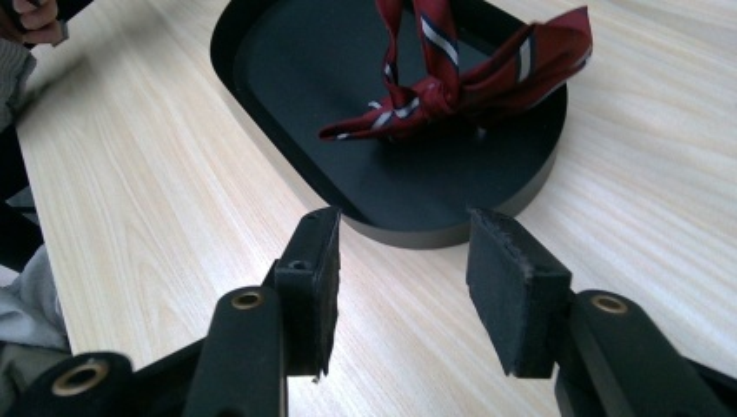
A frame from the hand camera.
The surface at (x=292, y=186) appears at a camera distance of 26 centimeters.
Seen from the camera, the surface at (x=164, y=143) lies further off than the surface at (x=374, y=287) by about 11 centimeters.
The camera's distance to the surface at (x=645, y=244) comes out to 18 centimeters.
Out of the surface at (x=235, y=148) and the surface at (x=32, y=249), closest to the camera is the surface at (x=235, y=148).
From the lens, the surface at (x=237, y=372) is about 5 centimeters away.
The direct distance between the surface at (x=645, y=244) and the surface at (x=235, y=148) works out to 27 centimeters.
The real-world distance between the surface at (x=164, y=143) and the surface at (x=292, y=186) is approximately 14 centimeters.
